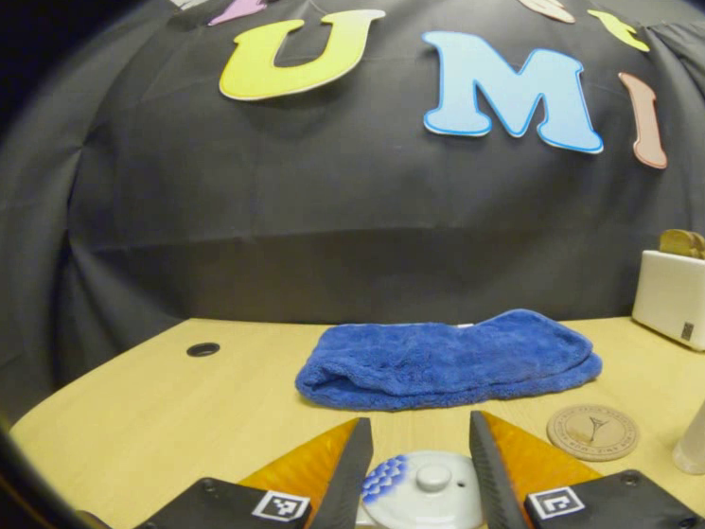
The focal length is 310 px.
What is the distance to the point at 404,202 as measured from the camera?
0.51m

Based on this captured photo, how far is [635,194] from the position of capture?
42.8 cm

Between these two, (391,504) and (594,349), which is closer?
(391,504)

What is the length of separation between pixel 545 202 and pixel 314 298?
1.578ft

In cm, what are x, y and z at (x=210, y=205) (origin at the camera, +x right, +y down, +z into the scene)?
(-28.5, -13.4, 54.6)

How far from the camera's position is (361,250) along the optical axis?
530 millimetres

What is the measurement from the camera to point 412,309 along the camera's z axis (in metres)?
0.54

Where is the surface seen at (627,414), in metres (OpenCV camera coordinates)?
(0.271, 0.171, 0.172)

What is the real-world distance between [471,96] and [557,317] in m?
0.53

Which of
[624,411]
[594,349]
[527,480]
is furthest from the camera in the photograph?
[594,349]

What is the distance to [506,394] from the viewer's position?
264 mm

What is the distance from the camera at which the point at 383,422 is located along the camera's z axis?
257 millimetres

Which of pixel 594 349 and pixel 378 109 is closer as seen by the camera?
pixel 594 349

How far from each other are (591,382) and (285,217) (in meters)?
0.56

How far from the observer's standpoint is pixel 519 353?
1.030ft

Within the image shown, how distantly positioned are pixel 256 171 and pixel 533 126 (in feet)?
1.74

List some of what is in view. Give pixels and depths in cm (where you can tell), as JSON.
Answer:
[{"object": "round coaster", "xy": [592, 432], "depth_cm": 16.5}, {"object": "desk", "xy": [123, 429]}, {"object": "folded blue towel", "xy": [449, 372], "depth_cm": 30.0}, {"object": "teapot", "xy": [421, 523]}]

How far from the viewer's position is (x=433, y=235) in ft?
1.67
